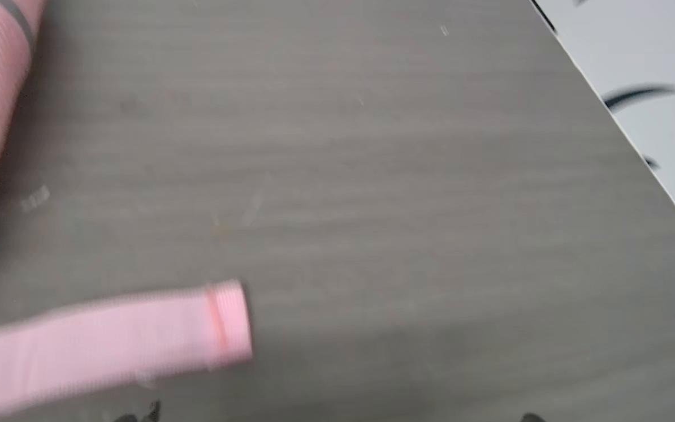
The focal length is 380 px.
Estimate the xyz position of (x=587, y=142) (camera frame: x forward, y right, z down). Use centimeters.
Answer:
(24.4, 16.0, -4.1)

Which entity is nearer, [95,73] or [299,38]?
[95,73]

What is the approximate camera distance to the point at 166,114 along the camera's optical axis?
0.19 m

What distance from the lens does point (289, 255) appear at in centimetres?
16.4

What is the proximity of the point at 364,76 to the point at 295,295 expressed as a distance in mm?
143

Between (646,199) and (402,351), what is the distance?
0.18 m

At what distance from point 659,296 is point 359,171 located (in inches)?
6.38

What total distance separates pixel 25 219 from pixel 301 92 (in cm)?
14.1

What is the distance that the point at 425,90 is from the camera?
0.24 m

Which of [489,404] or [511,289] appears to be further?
[511,289]

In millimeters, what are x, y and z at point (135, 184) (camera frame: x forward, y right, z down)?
(169, -90, -11)

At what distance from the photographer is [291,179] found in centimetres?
18.6

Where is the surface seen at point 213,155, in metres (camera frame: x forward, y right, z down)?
(0.185, -0.060, -0.025)

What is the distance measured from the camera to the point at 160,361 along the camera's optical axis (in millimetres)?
134

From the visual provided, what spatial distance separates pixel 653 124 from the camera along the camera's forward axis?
314 millimetres

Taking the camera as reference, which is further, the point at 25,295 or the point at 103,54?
the point at 103,54

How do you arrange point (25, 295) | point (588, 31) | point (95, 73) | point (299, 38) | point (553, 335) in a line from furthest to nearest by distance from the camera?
point (588, 31), point (299, 38), point (95, 73), point (553, 335), point (25, 295)

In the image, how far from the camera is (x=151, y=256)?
0.15 m

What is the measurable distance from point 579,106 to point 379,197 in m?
0.17

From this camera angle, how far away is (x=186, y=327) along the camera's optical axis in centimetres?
14.2

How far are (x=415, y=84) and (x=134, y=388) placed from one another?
212 millimetres

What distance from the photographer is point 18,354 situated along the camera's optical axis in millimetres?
128

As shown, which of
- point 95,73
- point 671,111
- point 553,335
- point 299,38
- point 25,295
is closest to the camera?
point 25,295
